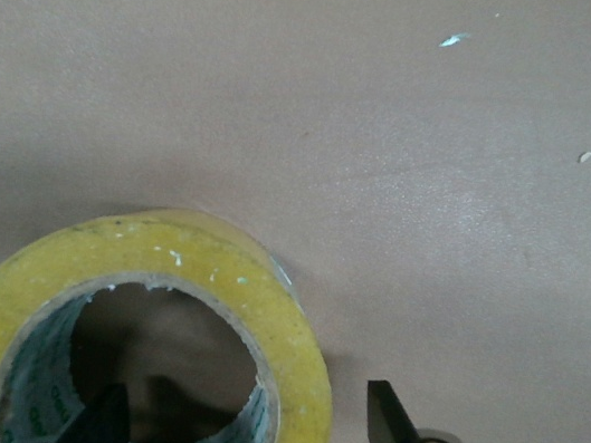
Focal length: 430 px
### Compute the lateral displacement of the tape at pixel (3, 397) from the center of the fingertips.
6.4cm left

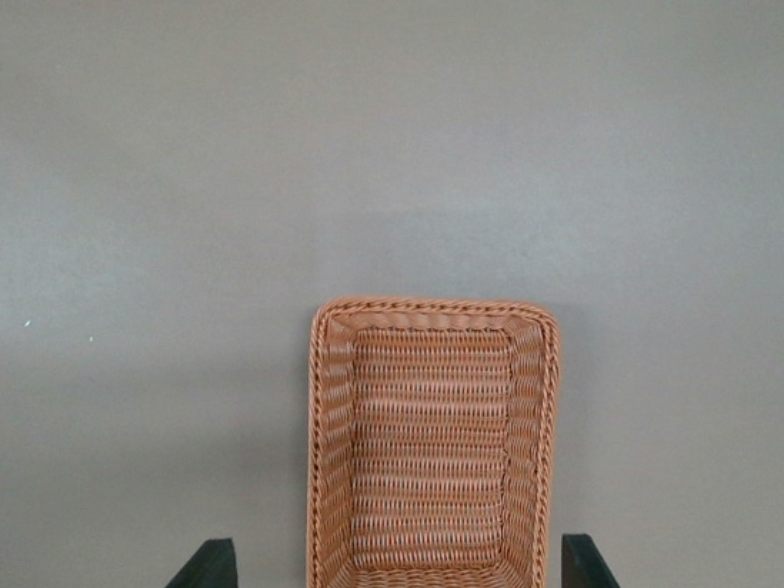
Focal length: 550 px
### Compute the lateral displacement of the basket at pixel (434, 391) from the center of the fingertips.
1.3cm right

